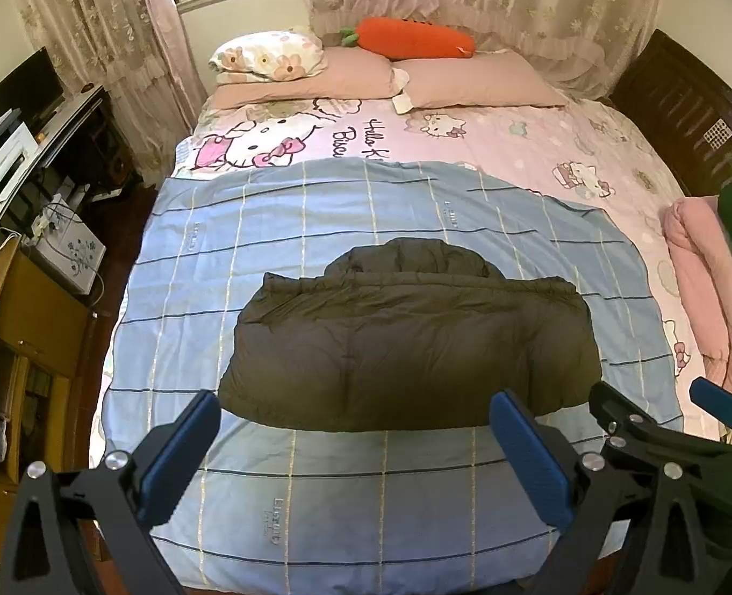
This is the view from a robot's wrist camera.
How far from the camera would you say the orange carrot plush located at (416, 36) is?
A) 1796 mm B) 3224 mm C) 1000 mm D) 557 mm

C)

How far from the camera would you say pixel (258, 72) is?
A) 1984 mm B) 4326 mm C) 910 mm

C)

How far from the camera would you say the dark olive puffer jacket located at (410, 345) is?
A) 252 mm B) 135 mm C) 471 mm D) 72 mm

C)

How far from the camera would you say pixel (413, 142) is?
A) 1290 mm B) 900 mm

B)

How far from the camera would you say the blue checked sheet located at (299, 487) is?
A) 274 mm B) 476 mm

B)

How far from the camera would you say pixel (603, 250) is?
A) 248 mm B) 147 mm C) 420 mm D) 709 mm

D)

